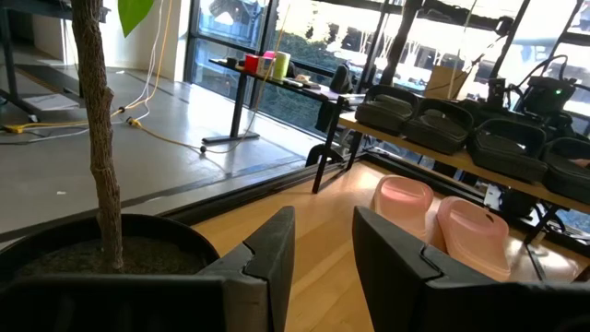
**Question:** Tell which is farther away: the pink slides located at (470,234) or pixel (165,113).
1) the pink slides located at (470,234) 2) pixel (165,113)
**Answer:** 2)

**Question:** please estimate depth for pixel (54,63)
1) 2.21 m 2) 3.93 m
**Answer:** 2)

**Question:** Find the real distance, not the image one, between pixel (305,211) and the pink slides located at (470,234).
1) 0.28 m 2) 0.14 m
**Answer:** 1)

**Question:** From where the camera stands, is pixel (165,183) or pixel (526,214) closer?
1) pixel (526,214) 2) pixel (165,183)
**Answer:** 1)

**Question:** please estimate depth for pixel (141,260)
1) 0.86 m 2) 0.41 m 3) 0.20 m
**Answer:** 3)

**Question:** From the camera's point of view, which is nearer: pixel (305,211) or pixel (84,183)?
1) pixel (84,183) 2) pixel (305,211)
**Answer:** 2)

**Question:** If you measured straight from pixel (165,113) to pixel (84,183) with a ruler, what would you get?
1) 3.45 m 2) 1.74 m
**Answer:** 2)

